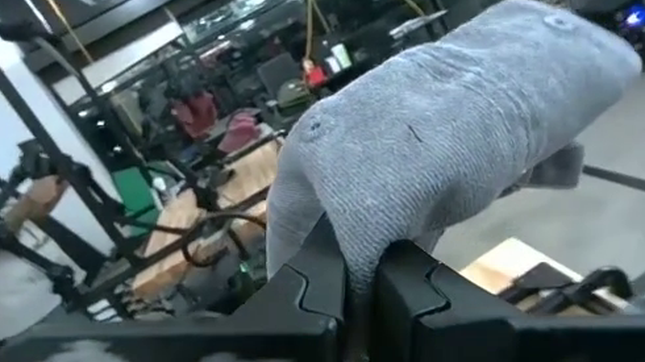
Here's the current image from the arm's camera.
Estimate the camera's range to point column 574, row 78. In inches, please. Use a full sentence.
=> From the viewpoint of this photo, point column 574, row 78 is 4.5in away.
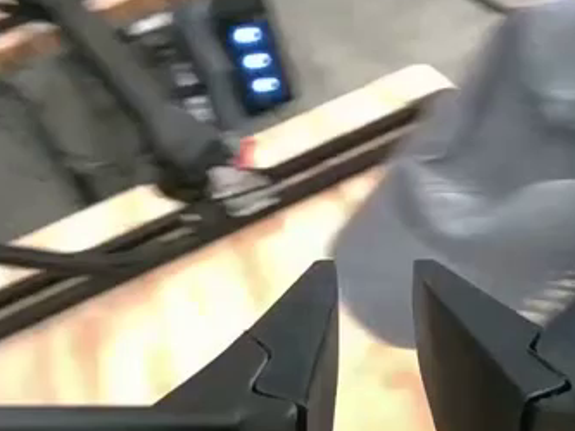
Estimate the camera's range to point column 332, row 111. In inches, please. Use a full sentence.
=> From the viewpoint of this photo, point column 332, row 111 is 34.7in away.
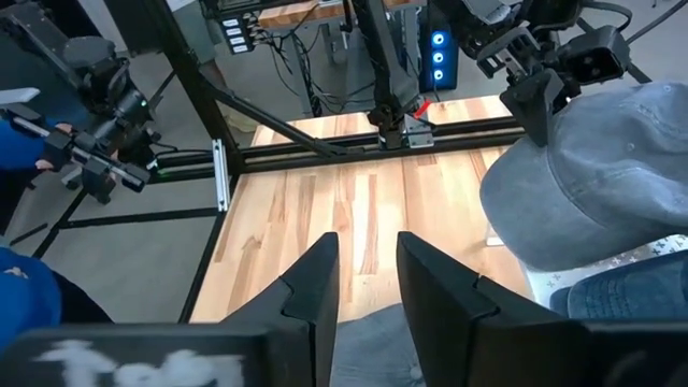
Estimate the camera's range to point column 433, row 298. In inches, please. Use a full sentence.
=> From the viewpoint of this photo, point column 433, row 298 is 3.0in away.
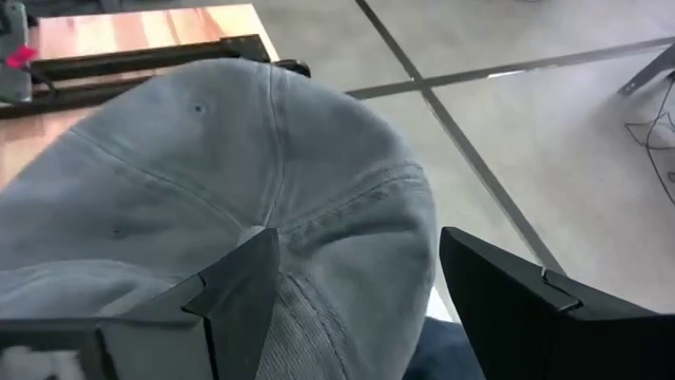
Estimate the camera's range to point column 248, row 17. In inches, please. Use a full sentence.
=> From the viewpoint of this photo, point column 248, row 17 is 23.1in away.
